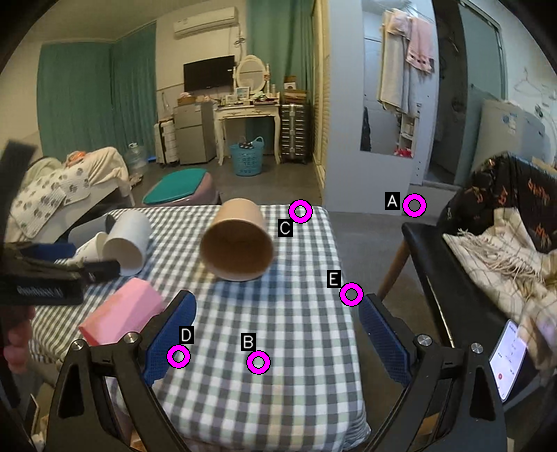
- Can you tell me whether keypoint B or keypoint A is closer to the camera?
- keypoint B
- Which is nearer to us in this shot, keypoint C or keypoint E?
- keypoint C
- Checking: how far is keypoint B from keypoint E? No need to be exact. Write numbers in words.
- eighty centimetres
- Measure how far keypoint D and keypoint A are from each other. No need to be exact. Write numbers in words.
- one hundred sixty-seven centimetres
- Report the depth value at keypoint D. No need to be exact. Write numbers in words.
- seventeen centimetres
